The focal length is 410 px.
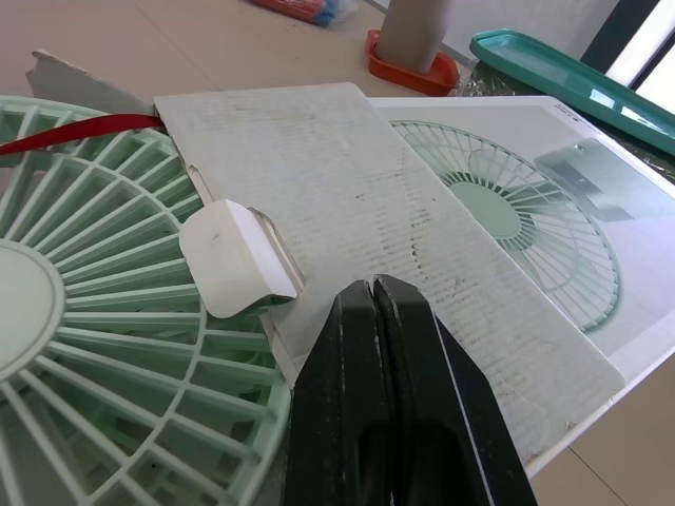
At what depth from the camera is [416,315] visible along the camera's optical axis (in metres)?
0.076

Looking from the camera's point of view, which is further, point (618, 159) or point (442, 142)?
point (618, 159)

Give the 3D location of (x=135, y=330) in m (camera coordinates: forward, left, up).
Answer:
(0.096, 0.047, -0.018)

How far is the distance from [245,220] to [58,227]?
0.048 meters

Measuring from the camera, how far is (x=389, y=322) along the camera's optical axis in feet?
0.254

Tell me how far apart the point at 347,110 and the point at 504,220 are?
76 mm

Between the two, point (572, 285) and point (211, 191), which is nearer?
point (211, 191)

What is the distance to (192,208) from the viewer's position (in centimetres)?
12.0

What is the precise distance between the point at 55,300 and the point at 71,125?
2.23 inches

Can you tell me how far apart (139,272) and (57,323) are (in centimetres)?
2.1

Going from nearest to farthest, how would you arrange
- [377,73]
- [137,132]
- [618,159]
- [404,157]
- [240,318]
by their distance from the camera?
[240,318] < [137,132] < [404,157] < [618,159] < [377,73]

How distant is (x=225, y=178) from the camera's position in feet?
0.410

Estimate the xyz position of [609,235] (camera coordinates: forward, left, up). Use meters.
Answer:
(0.168, -0.112, 0.008)

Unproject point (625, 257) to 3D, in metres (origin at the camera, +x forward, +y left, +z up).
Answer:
(0.159, -0.113, -0.001)

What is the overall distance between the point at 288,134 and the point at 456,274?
0.250 ft

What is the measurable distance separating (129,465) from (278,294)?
1.73 inches

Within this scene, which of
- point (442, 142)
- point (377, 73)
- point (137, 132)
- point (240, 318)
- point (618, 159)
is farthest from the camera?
point (377, 73)

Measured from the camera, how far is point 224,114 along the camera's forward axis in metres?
0.143

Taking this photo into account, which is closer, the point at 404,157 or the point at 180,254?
the point at 180,254

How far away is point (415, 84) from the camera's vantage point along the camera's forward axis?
45.1cm

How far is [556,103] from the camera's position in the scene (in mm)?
257

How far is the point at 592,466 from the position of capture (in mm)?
188

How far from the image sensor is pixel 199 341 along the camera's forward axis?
9.5 centimetres
